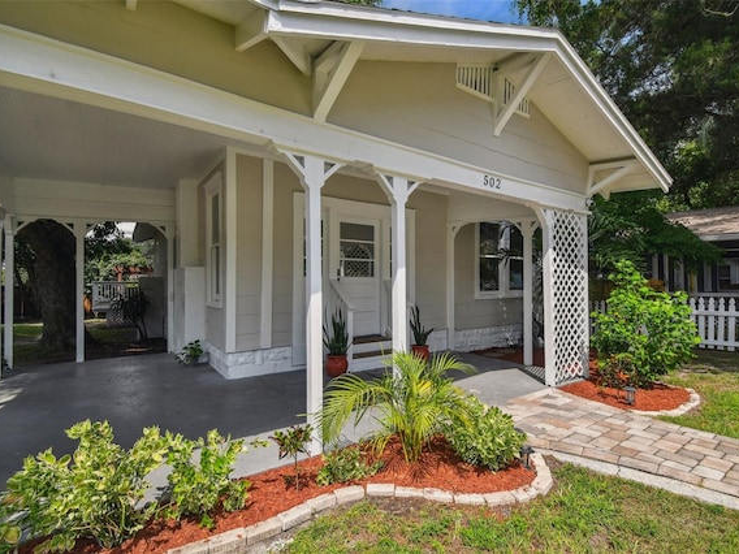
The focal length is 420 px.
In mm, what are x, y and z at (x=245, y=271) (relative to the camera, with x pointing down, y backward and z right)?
(-82, -5840, -1701)

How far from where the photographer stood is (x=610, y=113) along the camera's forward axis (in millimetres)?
5462

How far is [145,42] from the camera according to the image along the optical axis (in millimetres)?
2725

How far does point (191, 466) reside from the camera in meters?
2.57

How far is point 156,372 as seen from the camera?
6.48 metres

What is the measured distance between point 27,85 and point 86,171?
4.83m

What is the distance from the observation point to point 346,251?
6.94m

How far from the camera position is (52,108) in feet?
13.5

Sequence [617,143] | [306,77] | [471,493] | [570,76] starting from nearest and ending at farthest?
[471,493] → [306,77] → [570,76] → [617,143]

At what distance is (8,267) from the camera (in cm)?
676

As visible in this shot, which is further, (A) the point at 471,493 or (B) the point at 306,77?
(B) the point at 306,77

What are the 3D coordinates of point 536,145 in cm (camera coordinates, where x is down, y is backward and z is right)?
(-185, -583, 234)

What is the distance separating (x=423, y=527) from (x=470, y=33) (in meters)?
3.99

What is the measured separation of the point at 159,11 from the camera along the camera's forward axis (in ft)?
9.16

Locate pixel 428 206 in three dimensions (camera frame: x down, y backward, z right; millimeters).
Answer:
(-1320, -7811, 1105)

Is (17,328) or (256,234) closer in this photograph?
(256,234)

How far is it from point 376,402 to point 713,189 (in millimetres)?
18445

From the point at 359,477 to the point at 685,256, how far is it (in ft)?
33.2

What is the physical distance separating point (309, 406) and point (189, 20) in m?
3.01

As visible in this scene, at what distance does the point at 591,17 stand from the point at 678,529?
37.6 ft

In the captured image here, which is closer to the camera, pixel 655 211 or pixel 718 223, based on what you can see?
pixel 655 211

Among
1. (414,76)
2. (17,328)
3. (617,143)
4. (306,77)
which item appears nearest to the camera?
(306,77)

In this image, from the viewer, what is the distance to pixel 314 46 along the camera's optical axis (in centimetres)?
340
